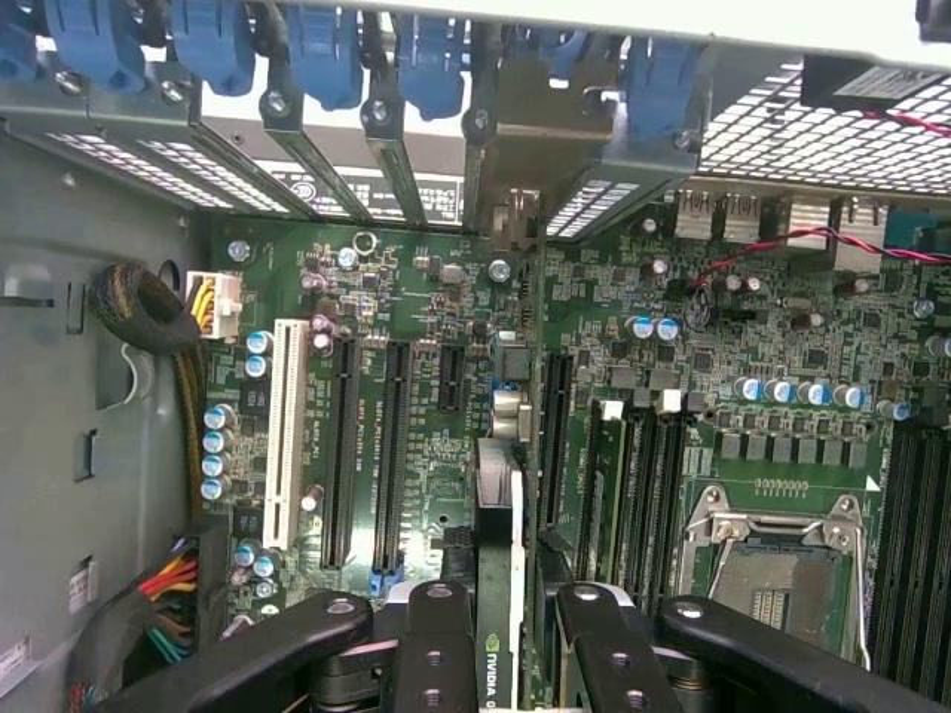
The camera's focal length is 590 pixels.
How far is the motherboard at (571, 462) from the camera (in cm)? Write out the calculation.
Physical size ~ 27.2 cm
Edge pixels: (206, 460), (891, 464)
Size in the image = sqrt((891 - 206)**2 + (464 - 460)**2) = 685 px
Distance = focal length * physical size / size in the image = 590 * 27.2 / 685 = 23.4 cm
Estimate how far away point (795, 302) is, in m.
0.230
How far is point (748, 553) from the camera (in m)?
0.235
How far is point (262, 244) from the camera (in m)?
0.224
